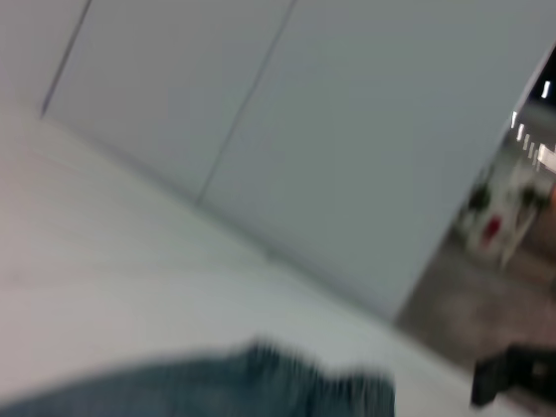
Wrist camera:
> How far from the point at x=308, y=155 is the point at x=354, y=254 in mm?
Around 166 mm.
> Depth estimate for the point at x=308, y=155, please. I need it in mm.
Around 921 mm.
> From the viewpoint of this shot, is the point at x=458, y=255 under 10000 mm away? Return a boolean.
True
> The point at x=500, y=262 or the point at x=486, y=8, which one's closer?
The point at x=486, y=8.
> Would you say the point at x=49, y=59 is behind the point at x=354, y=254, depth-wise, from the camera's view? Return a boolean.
True
